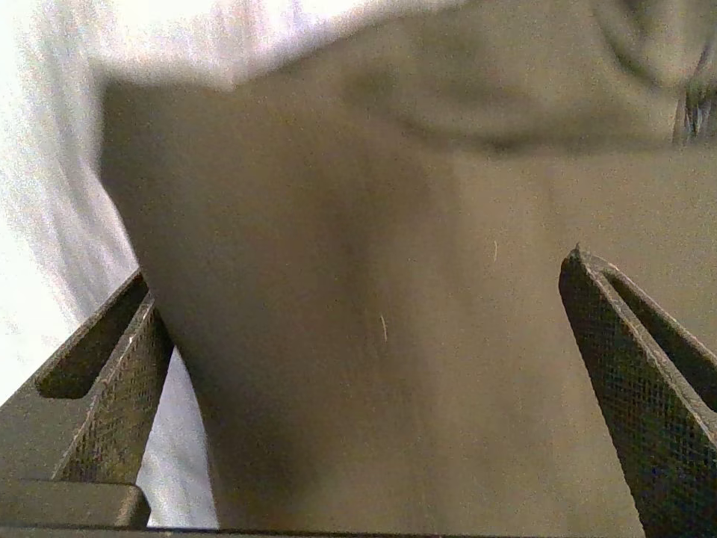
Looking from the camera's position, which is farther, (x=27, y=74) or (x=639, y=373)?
(x=27, y=74)

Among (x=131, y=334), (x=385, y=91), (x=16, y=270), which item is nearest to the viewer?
(x=131, y=334)

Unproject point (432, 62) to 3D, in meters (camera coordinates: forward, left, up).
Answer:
(0.188, -0.028, 0.079)

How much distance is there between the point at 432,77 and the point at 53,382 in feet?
0.541

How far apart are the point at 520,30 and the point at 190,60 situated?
0.425 ft

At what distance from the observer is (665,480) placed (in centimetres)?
8.1

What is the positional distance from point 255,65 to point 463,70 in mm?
80

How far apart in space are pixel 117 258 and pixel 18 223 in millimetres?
28

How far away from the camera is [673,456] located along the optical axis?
0.080m

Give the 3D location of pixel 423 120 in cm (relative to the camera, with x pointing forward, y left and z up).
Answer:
(18.9, -2.5, 5.7)

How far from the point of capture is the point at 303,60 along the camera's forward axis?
170mm

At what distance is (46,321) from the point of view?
13.4cm

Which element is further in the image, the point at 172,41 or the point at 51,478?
the point at 172,41

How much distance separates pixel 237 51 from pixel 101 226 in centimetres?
7.3

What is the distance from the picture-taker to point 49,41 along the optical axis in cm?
13.8

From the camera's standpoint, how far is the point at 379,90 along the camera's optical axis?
0.183 meters

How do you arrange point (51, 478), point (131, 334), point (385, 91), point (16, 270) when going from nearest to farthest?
point (51, 478) < point (131, 334) < point (16, 270) < point (385, 91)

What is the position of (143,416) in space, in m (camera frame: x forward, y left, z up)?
(0.091, 0.042, -0.028)

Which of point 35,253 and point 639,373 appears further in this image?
point 35,253

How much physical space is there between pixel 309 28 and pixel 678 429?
159mm

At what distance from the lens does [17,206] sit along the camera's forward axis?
133 mm

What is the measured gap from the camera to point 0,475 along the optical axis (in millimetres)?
59

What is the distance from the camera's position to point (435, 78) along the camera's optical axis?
18.9 centimetres
